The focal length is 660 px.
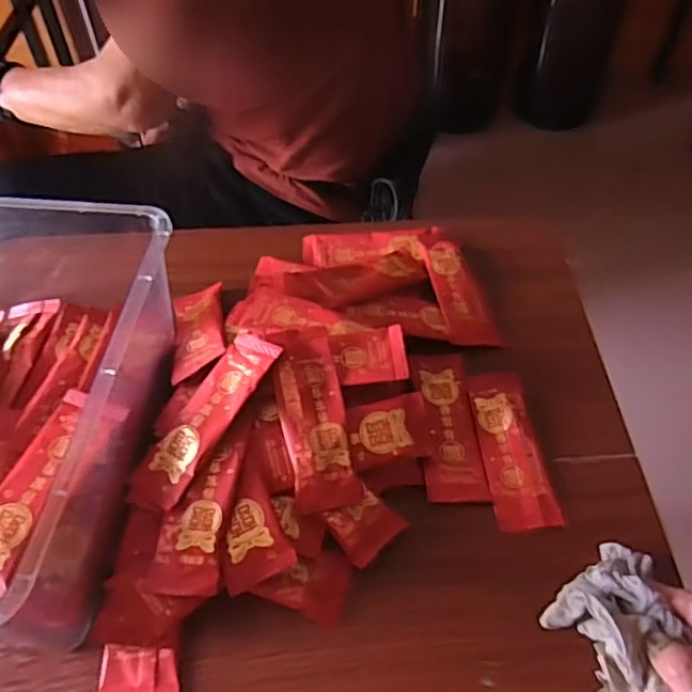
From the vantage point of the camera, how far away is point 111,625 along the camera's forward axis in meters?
0.424

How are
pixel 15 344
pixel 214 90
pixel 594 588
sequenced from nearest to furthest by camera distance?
1. pixel 594 588
2. pixel 15 344
3. pixel 214 90

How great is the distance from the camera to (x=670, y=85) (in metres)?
1.633

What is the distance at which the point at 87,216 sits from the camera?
1.624 ft

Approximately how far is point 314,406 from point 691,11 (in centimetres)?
165.6

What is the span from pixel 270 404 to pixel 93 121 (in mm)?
415

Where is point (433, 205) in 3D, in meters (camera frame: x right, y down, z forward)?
(0.241, -0.388, 1.792)

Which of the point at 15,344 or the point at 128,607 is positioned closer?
the point at 128,607

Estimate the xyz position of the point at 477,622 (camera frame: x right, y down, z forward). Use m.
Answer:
(0.089, 0.185, 0.446)

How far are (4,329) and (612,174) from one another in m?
1.693

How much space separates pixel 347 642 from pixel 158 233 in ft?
1.015

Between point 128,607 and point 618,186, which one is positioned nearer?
point 128,607

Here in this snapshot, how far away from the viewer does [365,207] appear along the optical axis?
34.85 inches

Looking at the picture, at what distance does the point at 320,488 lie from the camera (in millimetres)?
467

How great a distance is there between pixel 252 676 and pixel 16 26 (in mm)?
1697

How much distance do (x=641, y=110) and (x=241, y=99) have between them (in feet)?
4.172

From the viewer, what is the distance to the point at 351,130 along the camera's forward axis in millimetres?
846

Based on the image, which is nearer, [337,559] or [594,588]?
[594,588]

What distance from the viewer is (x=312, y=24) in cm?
78.2

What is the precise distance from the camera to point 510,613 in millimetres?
446

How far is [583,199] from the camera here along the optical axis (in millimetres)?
1854

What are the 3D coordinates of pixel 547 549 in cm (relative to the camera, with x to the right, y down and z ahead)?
(14.5, 14.5, 47.2)

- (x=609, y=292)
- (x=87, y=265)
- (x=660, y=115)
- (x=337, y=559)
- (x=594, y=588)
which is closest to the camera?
(x=594, y=588)
